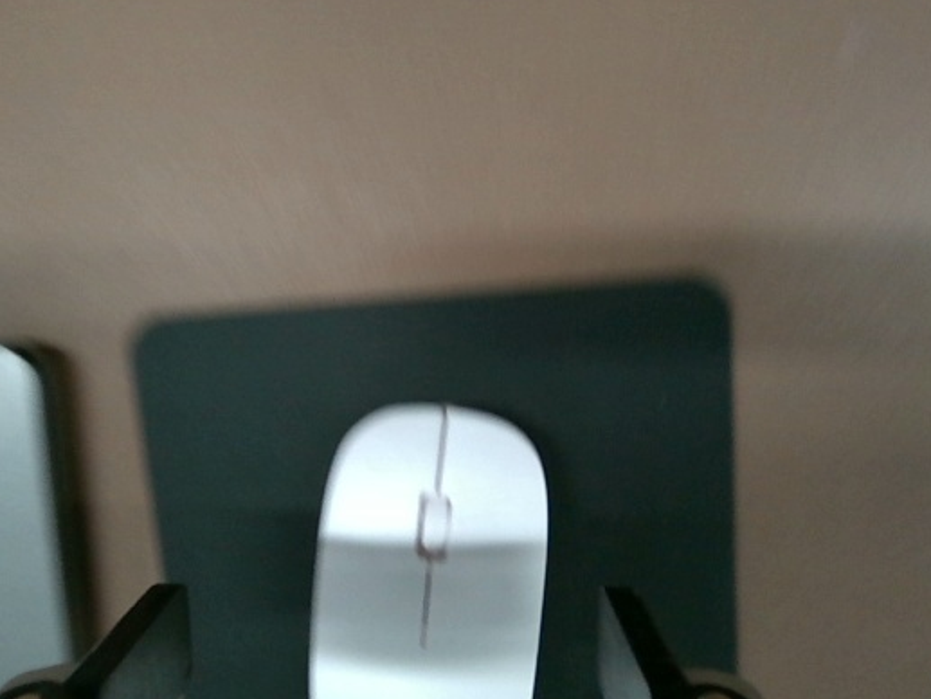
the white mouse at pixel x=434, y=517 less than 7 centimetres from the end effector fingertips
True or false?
True
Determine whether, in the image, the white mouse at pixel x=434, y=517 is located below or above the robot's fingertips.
Above
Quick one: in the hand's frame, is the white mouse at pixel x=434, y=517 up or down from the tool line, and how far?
Up: 2.4 centimetres
